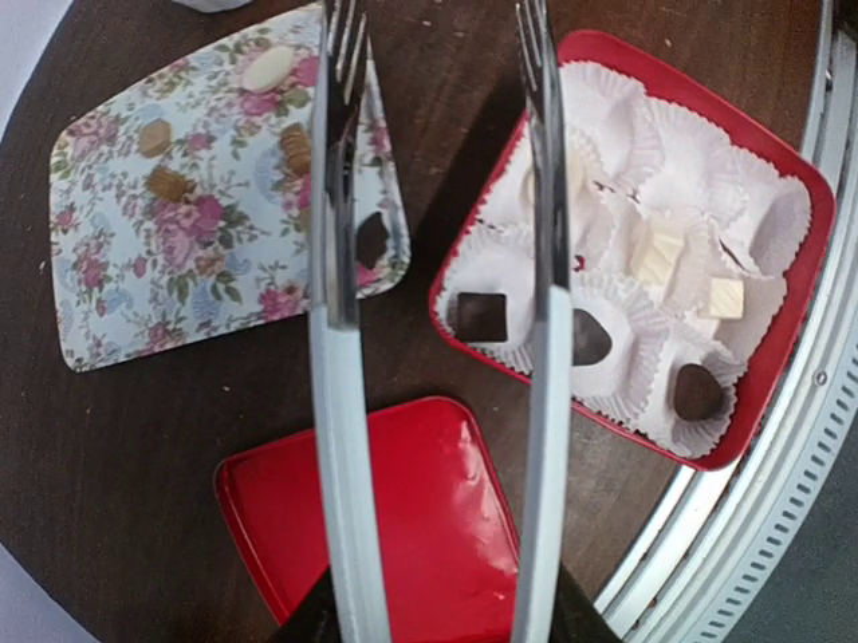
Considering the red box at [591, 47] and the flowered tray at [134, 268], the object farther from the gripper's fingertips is the flowered tray.
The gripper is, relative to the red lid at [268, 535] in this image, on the right.
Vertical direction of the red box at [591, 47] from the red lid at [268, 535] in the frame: up
